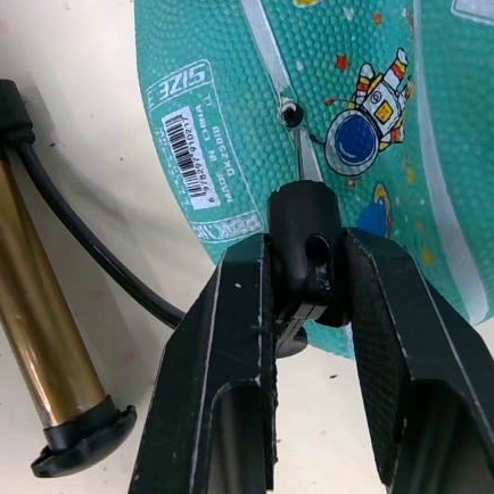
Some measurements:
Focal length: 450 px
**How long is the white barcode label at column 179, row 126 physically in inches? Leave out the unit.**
1.2

